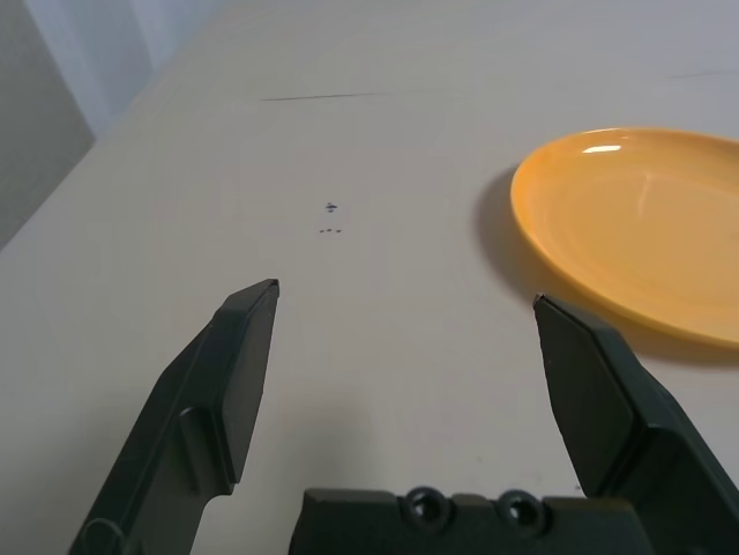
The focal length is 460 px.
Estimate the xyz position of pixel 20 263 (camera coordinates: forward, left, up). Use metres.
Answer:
(0.288, 0.222, 0.011)

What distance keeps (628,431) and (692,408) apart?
13.3 cm

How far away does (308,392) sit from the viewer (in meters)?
0.204

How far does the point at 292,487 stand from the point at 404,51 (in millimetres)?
460

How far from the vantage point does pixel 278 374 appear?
0.213 m

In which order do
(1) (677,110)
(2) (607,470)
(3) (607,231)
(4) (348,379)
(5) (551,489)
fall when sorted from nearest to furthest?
(2) (607,470), (5) (551,489), (4) (348,379), (3) (607,231), (1) (677,110)

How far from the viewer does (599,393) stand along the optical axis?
9.1cm

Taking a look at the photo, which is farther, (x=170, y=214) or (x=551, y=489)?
(x=170, y=214)

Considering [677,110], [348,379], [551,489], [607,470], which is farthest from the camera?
[677,110]

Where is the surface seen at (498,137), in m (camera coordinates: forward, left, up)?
(0.347, -0.098, 0.109)

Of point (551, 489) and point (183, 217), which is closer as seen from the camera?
point (551, 489)

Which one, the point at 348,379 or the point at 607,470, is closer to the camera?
the point at 607,470

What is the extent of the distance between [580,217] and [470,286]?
0.278ft

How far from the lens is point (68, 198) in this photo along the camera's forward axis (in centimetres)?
33.6

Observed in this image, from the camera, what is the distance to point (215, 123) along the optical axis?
0.400m

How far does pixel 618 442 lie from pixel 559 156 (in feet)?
0.825

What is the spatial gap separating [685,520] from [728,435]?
131mm

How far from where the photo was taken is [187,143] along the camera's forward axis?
1.231 feet

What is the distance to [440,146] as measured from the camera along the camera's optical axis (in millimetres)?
345

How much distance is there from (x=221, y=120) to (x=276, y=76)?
102 mm

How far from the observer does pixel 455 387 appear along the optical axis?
19.8 cm

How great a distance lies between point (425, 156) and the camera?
33.6cm

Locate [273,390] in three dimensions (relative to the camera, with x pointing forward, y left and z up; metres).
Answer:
(0.207, 0.044, -0.050)
